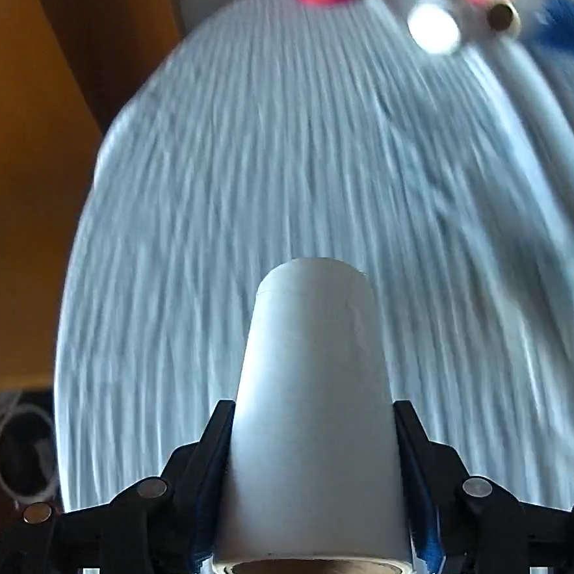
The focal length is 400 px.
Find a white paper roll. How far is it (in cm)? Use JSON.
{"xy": [310, 415], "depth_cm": 8.9}
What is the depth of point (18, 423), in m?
0.717
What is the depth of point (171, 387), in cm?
16.6
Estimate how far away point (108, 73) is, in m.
0.364
